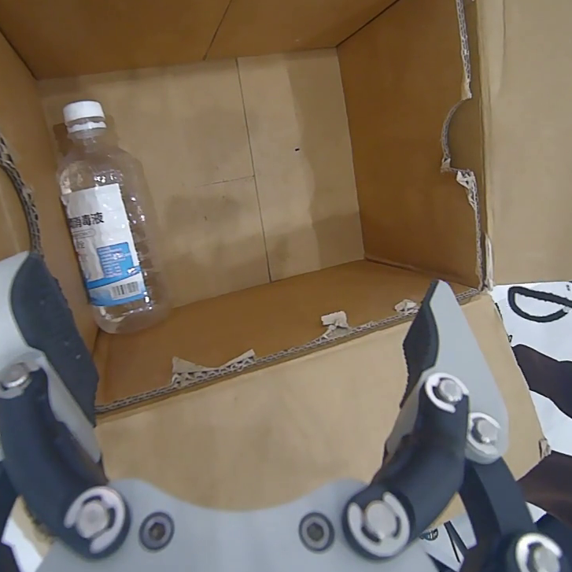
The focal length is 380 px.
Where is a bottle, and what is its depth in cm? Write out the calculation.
Location: (101, 183)
Endpoints: (81, 101), (139, 329)
Size in pixels = √((139 - 81)² + (329 - 101)²) = 235 px
Physical size ≈ 18.7 cm
Depth = focal length · physical size / size in pixels = 380 · 18.7 / 235 = 30.2 cm
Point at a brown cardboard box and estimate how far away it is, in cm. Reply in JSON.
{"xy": [353, 111], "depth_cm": 37.7}
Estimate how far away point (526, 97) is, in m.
0.24
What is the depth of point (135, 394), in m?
0.22
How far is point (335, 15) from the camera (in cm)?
29.5
